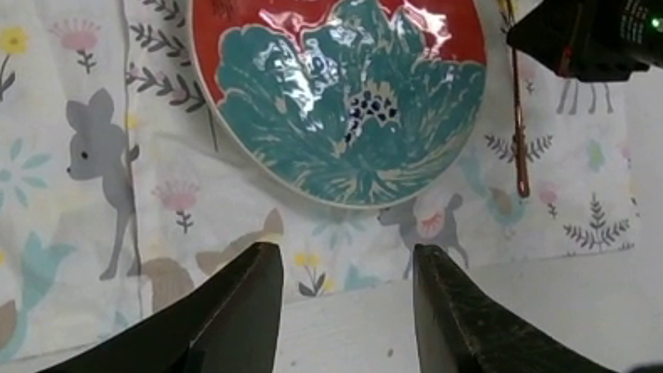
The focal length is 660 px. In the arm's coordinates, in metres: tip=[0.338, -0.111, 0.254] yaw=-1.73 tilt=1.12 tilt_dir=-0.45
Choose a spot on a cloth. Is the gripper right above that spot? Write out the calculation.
Cloth: at (49, 183)
Where the gripper would land: (130, 272)
Gap right in the picture ≈ -0.043 m
Gap up in the picture ≈ 0.046 m
Picture right, in the arm's axes = (cos(yaw), sin(yaw)) = (cos(-1.73), sin(-1.73)) = (-0.159, -0.987)
Picture up, in the arm's axes = (-sin(yaw), cos(yaw)) = (0.987, -0.159)
Move = gap right × picture right + gap up × picture up = -0.043 × (-0.159, -0.987) + 0.046 × (0.987, -0.159) = (0.052, 0.035) m
Goal = tip + move = (0.338, -0.111) + (0.052, 0.035) = (0.390, -0.076) m
Length of the move = √(0.052² + 0.035²) = 0.063 m
Lined up (within 0.02 m)? 0.063 ≥ 0.02, so no
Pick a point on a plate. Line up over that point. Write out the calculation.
Plate: at (336, 32)
Where the gripper would land: (130, 272)
Gap right in the picture ≈ 0.119 m
Gap up in the picture ≈ 0.155 m
Picture right, in the arm's axes = (cos(yaw), sin(yaw)) = (cos(-1.73), sin(-1.73)) = (-0.159, -0.987)
Picture up, in the arm's axes = (-sin(yaw), cos(yaw)) = (0.987, -0.159)
Move = gap right × picture right + gap up × picture up = 0.119 × (-0.159, -0.987) + 0.155 × (0.987, -0.159) = (0.134, -0.142) m
Goal = tip + move = (0.338, -0.111) + (0.134, -0.142) = (0.472, -0.253) m
Length of the move = √(0.134² + (-0.142)²) = 0.195 m
Already lined up (within 0.02 m)? 0.195 ≥ 0.02, so no
